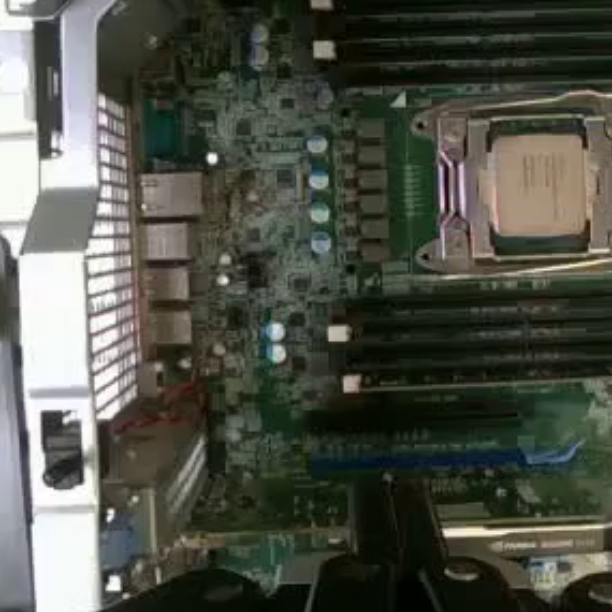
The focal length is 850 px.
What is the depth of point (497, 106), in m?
0.355
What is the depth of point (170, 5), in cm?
28.7
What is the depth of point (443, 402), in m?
0.359
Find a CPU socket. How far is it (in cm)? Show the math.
Pixel: (535, 168)
Edge pixels: (531, 97), (537, 273)
Size in the image = √((537 − 531)² + (273 − 97)²) = 176 px
Actual size ≈ 7.4 cm
Depth = focal length × actual size ÷ size in the image = 850 × 7.4 ÷ 176 = 35.7 cm
